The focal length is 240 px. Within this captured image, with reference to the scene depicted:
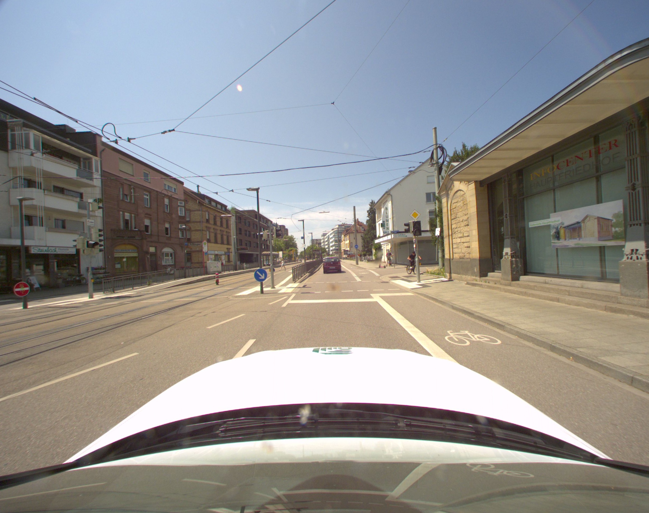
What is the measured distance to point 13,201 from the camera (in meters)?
17.6

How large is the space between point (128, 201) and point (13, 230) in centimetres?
1167

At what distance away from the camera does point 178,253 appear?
122 feet

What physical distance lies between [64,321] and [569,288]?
14236 mm

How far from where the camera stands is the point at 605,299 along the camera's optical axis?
528 centimetres

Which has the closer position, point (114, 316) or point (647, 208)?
point (647, 208)

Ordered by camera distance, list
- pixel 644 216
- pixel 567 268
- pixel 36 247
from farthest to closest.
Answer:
pixel 36 247
pixel 567 268
pixel 644 216

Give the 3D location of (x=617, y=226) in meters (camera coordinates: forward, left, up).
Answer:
(5.52, -6.54, 0.63)

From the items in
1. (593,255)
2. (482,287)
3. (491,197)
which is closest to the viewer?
(593,255)

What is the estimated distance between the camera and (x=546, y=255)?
756 cm

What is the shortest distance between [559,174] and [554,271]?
2808 millimetres

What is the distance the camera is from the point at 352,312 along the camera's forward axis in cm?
661

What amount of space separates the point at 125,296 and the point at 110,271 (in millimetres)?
17088

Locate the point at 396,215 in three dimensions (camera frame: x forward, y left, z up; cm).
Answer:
(3362, -934, 538)

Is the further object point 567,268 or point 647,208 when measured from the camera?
point 567,268

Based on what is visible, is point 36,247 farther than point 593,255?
Yes

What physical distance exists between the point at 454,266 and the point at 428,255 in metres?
16.6

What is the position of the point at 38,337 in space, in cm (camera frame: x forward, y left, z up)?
(568, 681, -190)

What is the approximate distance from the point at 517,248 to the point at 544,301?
2654mm

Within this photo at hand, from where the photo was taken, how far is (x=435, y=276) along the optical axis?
13.6 m

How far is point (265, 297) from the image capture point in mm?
9859

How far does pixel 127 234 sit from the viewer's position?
88.2 feet

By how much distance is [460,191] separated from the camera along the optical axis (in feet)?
36.2
